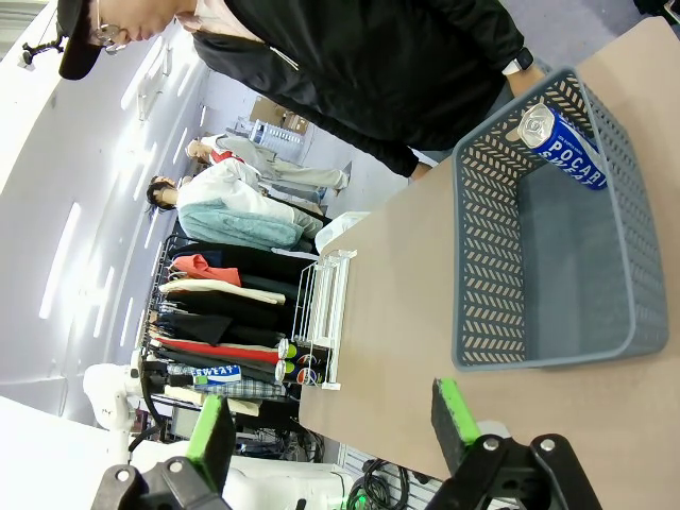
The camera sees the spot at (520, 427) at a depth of 438 mm.
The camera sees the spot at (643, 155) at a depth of 347 mm.
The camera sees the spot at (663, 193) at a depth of 316 mm.
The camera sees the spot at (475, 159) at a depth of 514 mm.
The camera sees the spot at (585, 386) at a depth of 366 mm.
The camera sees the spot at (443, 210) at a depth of 743 mm.
